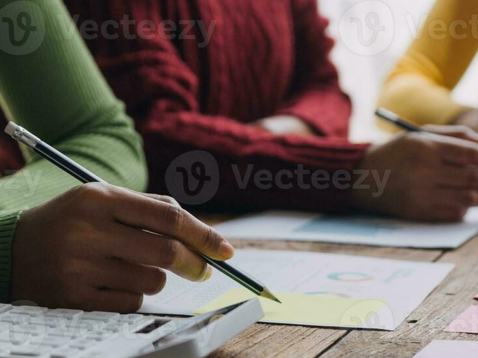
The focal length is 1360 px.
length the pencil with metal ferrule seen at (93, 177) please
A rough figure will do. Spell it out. Eight inches
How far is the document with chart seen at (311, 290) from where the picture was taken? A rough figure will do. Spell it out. Thirty-three inches
